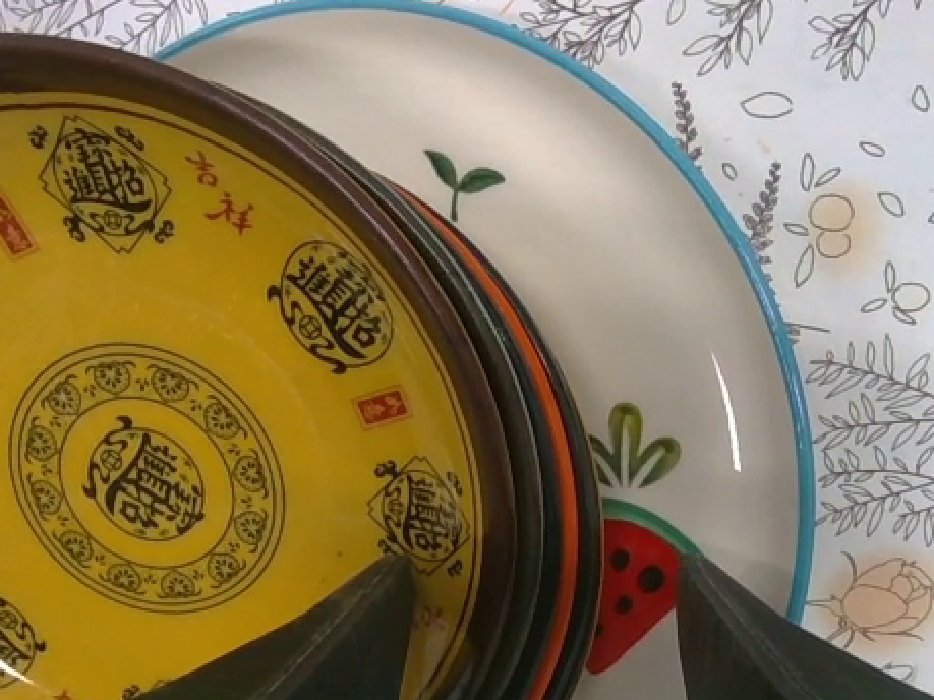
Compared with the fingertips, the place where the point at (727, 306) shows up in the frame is higher.
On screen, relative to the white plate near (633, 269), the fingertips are lower.
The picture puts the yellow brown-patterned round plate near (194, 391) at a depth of 0.149 meters.
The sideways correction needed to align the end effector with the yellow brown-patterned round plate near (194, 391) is 0.065 meters to the left.
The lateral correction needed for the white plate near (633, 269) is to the right.
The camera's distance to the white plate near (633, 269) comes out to 0.157 meters.
